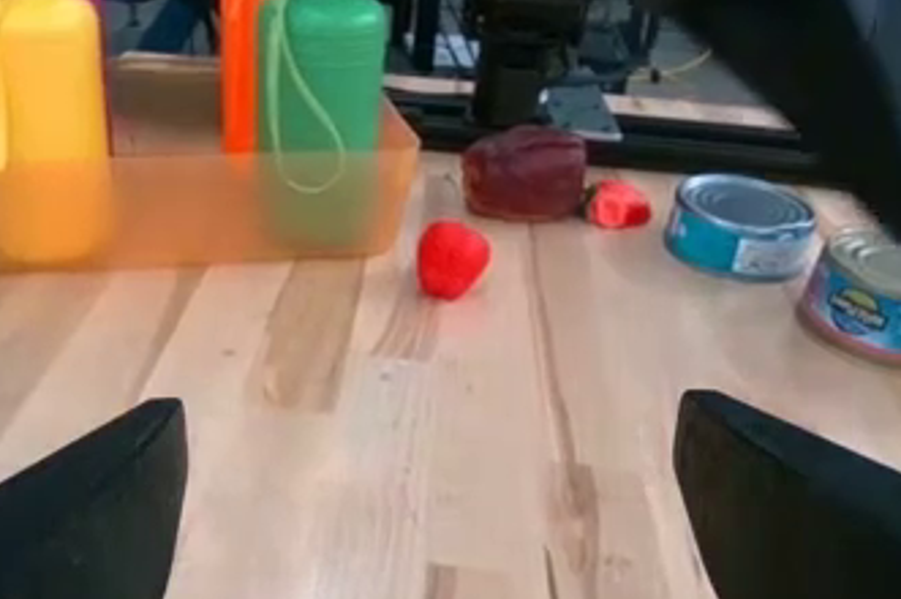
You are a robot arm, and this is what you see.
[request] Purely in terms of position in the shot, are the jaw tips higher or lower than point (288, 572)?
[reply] higher
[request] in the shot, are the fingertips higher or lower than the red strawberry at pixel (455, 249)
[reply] lower
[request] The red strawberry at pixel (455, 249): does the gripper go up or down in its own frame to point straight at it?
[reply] down
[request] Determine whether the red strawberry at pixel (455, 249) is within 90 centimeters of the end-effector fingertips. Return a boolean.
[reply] true
